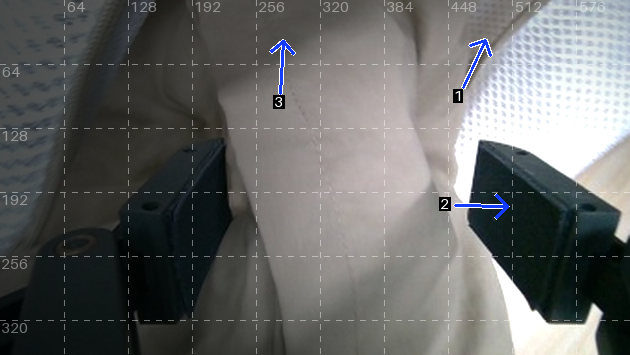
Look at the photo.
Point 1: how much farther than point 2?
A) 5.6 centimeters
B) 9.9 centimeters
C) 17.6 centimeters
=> B) 9.9 centimeters
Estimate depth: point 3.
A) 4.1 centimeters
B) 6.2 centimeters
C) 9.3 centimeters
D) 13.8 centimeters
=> C) 9.3 centimeters
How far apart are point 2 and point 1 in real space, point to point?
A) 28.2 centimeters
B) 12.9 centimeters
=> B) 12.9 centimeters
